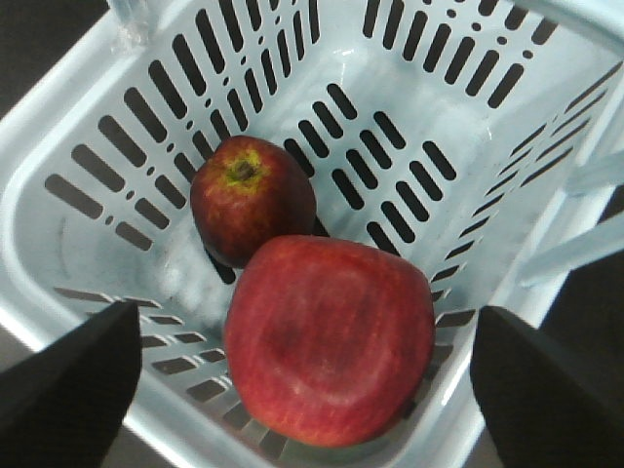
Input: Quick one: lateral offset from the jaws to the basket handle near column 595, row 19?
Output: Right: 0.083 m
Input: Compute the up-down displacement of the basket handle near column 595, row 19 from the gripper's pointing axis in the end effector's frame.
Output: Up: 0.073 m
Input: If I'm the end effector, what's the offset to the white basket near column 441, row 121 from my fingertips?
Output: Right: 0.092 m / up: 0.009 m / forward: 0.247 m
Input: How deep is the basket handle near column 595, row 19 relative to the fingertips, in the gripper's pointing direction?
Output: Approximately 0.055 m
